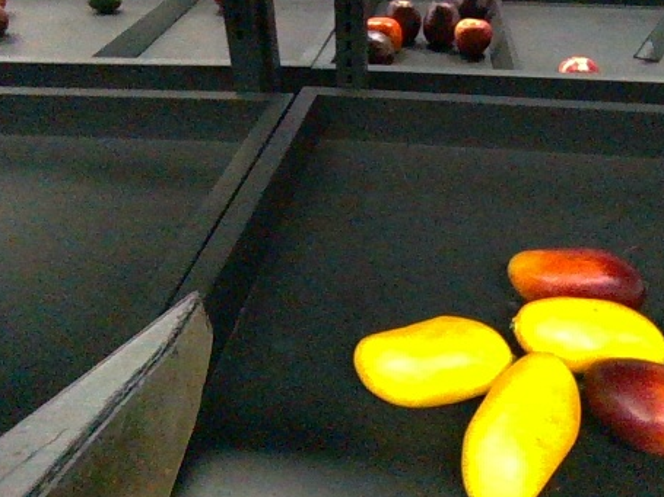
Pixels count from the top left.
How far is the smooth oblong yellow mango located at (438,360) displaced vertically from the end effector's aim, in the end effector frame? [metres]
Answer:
down by 0.280
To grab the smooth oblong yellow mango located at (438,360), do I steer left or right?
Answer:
right
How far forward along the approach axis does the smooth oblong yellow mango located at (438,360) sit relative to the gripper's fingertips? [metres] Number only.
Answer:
0.244
